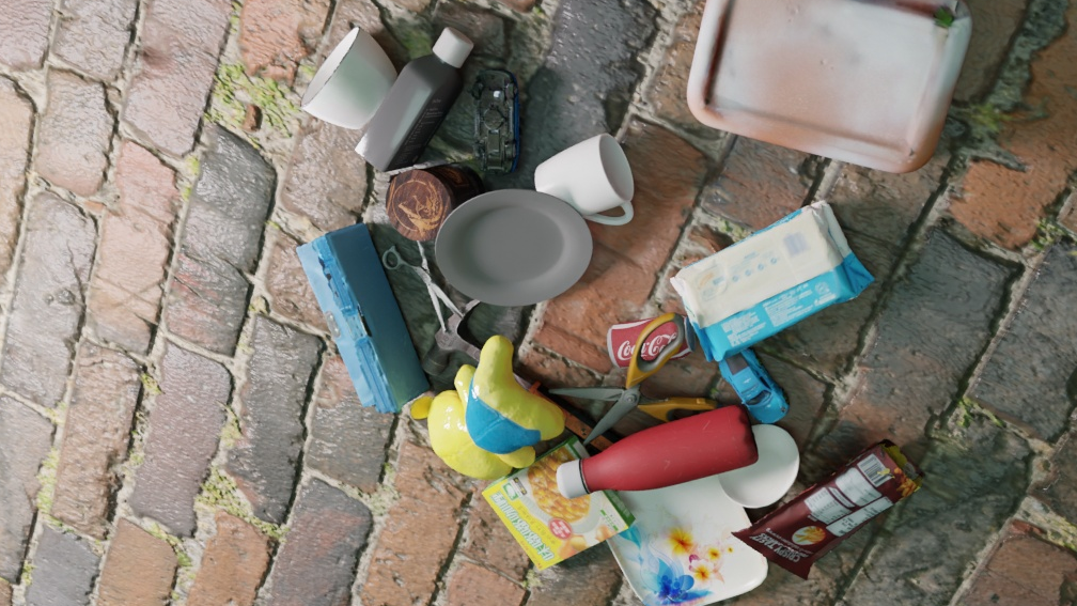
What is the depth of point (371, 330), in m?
1.178
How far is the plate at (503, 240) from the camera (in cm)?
112.6
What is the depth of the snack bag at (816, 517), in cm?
114.9
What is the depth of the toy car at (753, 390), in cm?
116.0
